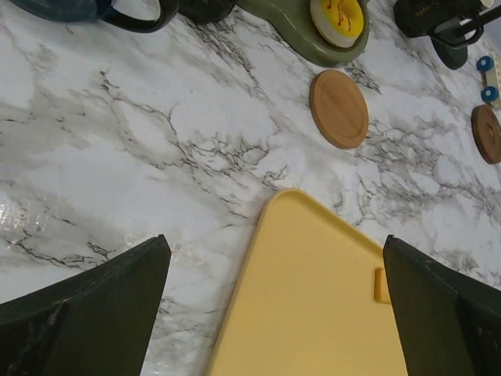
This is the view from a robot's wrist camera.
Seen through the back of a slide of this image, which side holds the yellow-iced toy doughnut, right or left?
Left
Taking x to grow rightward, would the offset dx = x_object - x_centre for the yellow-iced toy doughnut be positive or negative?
Positive
